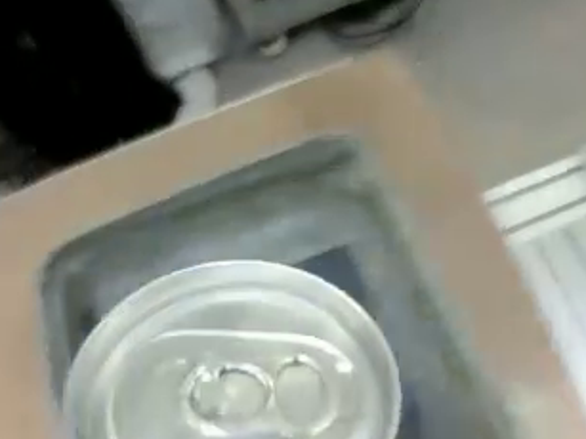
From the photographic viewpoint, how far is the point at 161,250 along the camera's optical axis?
1.474 ft

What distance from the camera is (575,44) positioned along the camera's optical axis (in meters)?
1.62

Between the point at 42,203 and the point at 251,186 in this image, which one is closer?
the point at 251,186

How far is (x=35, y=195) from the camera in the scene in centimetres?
54.3

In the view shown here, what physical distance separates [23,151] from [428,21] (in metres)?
1.12

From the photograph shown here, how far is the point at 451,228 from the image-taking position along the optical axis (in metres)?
0.46

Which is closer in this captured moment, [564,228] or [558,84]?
[564,228]

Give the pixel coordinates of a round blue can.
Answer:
(231, 380)

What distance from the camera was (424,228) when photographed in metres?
0.46

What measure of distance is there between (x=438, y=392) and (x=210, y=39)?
5.099 feet

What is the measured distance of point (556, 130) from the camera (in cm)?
152.2

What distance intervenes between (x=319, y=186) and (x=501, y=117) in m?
1.23

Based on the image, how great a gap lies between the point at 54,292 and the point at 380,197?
207mm

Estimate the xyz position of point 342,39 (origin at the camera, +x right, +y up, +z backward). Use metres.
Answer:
(0.136, 0.468, -1.764)

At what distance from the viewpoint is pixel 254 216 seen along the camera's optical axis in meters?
0.46

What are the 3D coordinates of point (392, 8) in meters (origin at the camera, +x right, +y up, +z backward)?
(0.271, 0.555, -1.769)

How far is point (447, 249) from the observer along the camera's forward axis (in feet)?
1.48

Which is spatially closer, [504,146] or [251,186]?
[251,186]
